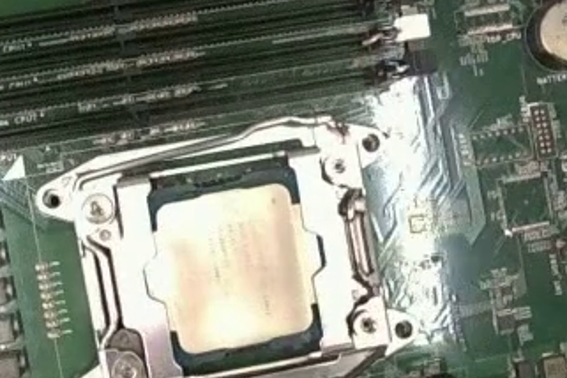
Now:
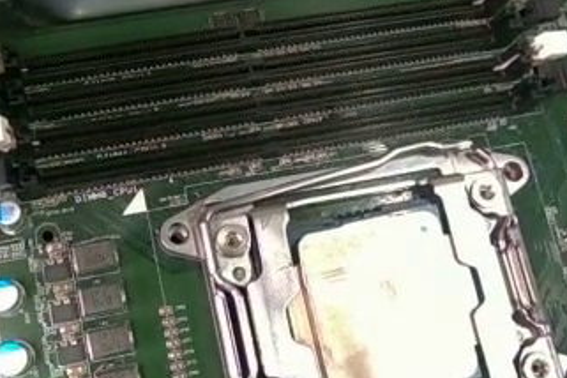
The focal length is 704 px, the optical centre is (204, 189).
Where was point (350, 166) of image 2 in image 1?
[215, 138]
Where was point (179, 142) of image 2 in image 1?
[56, 112]
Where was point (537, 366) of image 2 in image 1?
[367, 323]
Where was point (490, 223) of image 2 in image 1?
[339, 194]
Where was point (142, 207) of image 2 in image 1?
[20, 173]
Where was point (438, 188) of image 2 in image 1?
[294, 160]
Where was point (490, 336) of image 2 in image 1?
[327, 296]
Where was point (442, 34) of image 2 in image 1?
[315, 6]
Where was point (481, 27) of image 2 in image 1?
[354, 0]
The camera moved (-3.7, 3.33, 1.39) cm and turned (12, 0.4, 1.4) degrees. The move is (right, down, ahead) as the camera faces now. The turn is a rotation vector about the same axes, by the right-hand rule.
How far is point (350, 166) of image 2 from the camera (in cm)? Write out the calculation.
Match in image 1: (215, 138)
Lens distortion: small
Without the rotation = (215, 138) rotated by (-12, -0.4, -1.4) degrees = (211, 286)
Disparity in x = 211 - 350 = -139 px
Pixels from centre = 211 - 204 = 7 px
Depth = (focal length × move right - pixels from centre × move ahead) / disparity = (704 × (-3.7) - 7 × 1.39) / (-139) = (-2604.8 - 9.73) / (-139) = -2614.53 / (-139) = 18.8 cm
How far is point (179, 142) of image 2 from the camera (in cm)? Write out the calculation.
Match in image 1: (56, 112)
Lens distortion: small
Without the rotation = (56, 112) rotated by (-12, -0.4, -1.4) degrees = (51, 264)
Disparity in x = 51 - 179 = -128 px
Pixels from centre = 51 - 204 = -153 px
Depth = (focal length × move right - pixels from centre × move ahead) / disparity = (704 × (-3.7) - (-153) × 1.39) / (-128) = (-2604.8 - (-212.67)) / (-128) = -2392.13 / (-128) = 18.7 cm
